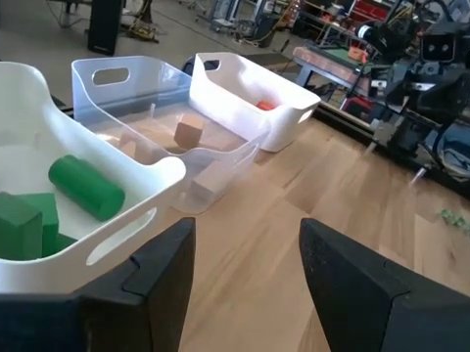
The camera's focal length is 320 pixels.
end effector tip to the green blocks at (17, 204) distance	12.7 centimetres.
